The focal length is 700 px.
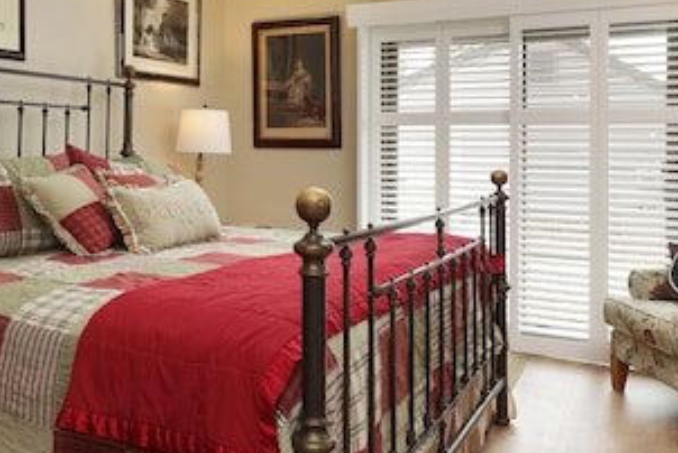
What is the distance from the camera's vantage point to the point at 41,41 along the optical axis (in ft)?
11.0

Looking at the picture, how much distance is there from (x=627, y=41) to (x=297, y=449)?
3256 millimetres

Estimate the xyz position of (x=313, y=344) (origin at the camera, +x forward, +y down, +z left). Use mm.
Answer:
(1421, 229, 56)

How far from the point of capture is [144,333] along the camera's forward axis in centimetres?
160

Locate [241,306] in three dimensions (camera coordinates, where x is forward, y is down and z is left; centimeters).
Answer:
(166, 18, 23)

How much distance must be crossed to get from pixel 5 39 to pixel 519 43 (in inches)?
109

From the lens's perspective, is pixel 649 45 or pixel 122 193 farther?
pixel 649 45

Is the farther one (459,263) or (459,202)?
(459,202)

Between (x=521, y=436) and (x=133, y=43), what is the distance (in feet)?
9.46

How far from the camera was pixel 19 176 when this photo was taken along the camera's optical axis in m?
2.70

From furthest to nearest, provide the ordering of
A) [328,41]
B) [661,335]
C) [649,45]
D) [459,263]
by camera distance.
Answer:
[328,41], [649,45], [661,335], [459,263]

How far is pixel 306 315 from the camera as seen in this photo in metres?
1.41

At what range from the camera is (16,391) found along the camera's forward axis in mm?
1744

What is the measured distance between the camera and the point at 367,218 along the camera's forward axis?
180 inches

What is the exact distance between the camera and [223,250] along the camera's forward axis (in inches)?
107

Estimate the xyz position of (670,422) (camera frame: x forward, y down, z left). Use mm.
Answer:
(3195, 820, -1394)

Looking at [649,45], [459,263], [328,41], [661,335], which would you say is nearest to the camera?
[459,263]

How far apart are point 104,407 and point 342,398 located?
21.1 inches

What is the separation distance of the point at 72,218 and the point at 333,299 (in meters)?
1.28

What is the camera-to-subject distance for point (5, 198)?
255 cm

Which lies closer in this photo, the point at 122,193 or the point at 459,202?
the point at 122,193

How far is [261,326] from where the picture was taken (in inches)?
60.8

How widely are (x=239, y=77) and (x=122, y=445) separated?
3564mm
